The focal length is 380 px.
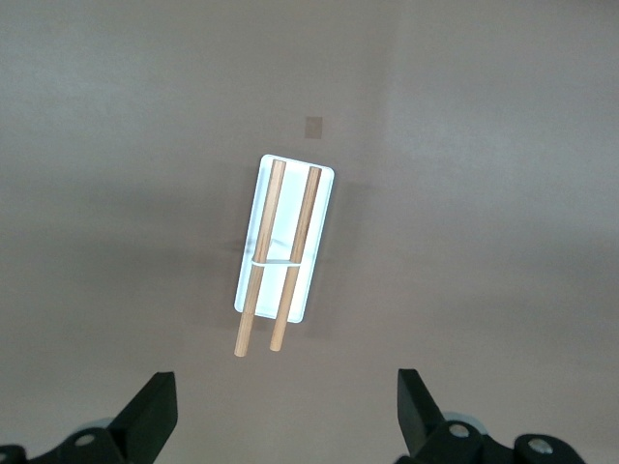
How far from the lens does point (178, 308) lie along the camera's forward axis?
22.75 inches

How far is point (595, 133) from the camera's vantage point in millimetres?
540

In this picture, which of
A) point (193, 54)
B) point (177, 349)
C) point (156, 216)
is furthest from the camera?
point (177, 349)

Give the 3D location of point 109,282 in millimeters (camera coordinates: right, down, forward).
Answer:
(-309, 71, 568)

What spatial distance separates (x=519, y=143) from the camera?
21.29 inches

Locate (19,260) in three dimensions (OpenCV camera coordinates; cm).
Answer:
(-44.0, 3.7, 55.8)

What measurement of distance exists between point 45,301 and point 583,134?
842 millimetres

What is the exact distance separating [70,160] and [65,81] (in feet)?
0.353

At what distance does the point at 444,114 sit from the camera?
0.531 m

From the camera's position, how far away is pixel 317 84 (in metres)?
0.520

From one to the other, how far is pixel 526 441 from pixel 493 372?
1.935 ft

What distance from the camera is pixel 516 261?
57.4 centimetres

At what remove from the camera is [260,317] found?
0.583 m

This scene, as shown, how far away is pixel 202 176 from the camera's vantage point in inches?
21.28

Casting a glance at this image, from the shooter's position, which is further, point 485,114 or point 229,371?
point 229,371

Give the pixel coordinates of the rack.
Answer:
(285, 243)

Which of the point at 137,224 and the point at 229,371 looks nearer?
the point at 137,224

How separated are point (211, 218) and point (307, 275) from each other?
6.53 inches
